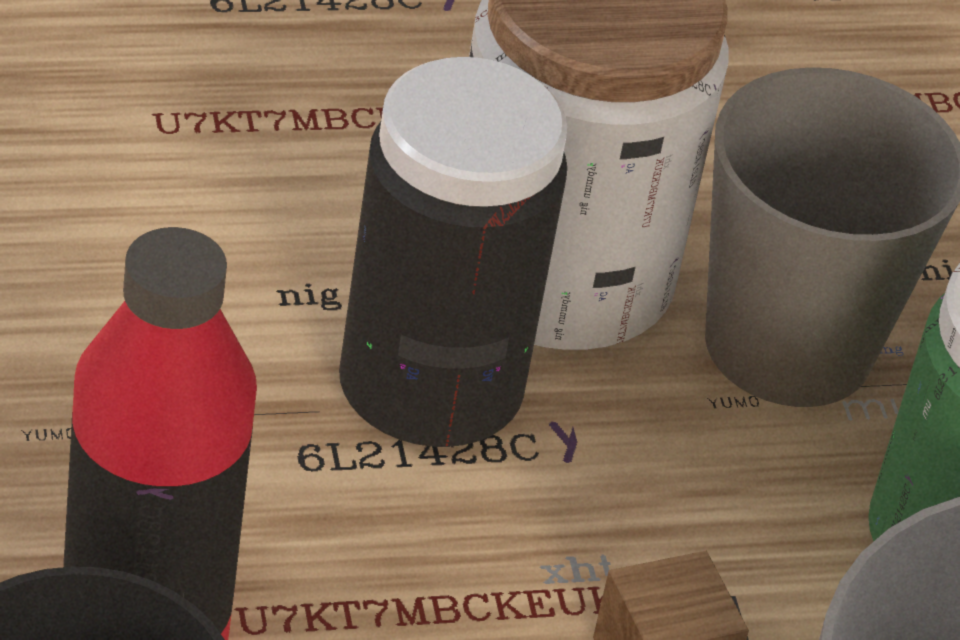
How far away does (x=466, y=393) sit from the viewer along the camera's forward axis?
1146mm

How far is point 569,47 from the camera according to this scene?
44.22 inches

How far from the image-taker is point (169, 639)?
3.238 feet

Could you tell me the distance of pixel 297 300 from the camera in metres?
1.21

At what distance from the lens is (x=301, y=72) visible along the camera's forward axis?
130.5cm

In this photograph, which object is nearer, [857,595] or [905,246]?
[857,595]

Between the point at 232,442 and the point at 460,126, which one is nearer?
the point at 232,442

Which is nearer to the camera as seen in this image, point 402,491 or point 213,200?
point 402,491

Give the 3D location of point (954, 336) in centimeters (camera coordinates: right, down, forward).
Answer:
(15.5, 0.5, 108.1)

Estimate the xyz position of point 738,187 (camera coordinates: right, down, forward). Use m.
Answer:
(0.089, -0.046, 1.142)

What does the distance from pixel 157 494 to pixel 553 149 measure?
0.601 ft

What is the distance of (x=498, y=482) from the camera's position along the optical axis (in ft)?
3.81

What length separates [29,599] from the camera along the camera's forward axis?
3.213ft

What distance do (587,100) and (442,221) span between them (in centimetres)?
7.6

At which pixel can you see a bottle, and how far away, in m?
(164,428), 0.993 m

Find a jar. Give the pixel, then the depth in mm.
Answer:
[453,251], 1097 mm

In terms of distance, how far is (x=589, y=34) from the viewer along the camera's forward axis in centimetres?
113.0

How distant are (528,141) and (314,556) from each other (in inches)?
6.34

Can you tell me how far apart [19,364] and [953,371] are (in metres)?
0.33
